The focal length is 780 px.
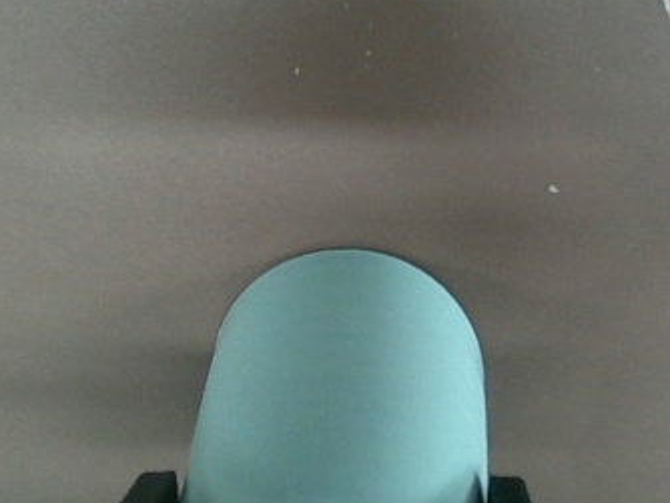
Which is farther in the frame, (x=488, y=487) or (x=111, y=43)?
(x=111, y=43)

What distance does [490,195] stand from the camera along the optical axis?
0.179 meters

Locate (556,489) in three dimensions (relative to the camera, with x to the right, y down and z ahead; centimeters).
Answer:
(6.1, 6.5, 20.9)

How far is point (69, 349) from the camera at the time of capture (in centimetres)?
20.2

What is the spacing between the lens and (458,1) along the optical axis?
0.163m

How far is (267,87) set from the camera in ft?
0.566

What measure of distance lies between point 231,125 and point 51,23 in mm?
44

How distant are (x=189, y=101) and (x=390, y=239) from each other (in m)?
0.056

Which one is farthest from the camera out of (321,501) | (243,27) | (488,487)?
(243,27)

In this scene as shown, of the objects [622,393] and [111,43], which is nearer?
[111,43]

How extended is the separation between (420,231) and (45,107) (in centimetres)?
9.0

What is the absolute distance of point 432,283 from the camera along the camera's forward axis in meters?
0.185

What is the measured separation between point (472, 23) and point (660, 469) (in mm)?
129

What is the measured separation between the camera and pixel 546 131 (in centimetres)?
17.2

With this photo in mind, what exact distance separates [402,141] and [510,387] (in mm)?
71

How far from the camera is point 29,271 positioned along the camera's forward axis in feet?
0.637

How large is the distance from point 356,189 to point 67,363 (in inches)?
3.47

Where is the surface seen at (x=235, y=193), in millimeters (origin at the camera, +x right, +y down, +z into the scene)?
(-23, -14, 183)

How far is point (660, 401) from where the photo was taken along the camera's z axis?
7.73 inches

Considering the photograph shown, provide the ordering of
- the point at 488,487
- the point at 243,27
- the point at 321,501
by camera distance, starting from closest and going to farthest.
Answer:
1. the point at 321,501
2. the point at 488,487
3. the point at 243,27

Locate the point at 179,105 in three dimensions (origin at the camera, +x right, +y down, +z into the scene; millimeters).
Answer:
(-34, -33, 176)

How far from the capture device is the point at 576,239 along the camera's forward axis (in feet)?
0.594

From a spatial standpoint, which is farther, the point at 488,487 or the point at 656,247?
the point at 656,247
